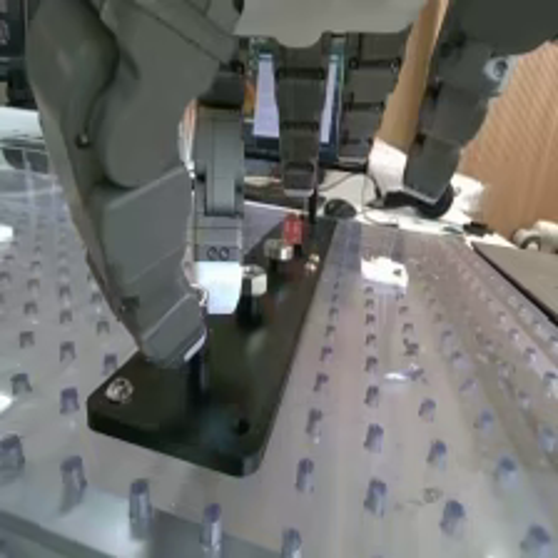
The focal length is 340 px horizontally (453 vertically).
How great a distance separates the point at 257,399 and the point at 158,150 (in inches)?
3.60

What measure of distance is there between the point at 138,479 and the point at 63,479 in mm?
24

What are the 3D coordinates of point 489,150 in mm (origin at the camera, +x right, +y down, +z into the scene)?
(1458, -676, 2386)

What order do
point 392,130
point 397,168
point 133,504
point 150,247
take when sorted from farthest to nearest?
point 392,130, point 397,168, point 133,504, point 150,247

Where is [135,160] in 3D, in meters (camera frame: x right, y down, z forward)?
(-0.029, -0.017, 0.067)

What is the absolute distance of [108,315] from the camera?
7.98 inches

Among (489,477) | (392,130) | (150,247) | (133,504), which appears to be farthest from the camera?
(392,130)

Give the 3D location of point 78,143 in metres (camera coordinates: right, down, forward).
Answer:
(-0.039, -0.019, 0.064)

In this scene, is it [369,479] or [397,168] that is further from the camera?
[397,168]

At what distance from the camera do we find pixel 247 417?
0.13 m

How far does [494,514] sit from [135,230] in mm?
130

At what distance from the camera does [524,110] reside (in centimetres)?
231.6

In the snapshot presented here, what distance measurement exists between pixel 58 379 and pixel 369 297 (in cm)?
20.4

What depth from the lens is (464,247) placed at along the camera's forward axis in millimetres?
443

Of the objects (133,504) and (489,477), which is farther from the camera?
(489,477)

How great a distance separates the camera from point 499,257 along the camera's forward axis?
43.0cm

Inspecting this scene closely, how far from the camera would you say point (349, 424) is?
5.66 inches

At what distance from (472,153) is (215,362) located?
2.72 meters

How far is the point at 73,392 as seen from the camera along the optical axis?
5.61 inches

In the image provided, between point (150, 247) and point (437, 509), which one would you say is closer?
point (150, 247)

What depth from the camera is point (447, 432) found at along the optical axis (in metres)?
0.14

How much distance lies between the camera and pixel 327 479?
120 millimetres
